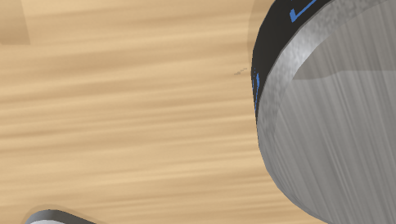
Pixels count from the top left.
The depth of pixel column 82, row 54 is 158 millimeters.
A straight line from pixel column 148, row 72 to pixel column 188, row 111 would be 19 millimeters long.
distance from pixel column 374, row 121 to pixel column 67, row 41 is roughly 89 millimeters
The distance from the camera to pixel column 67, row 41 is 155 millimeters.
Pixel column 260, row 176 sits 185 millimeters from the camera.
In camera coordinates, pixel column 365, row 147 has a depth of 131 millimeters.
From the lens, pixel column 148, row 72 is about 161 millimeters away.
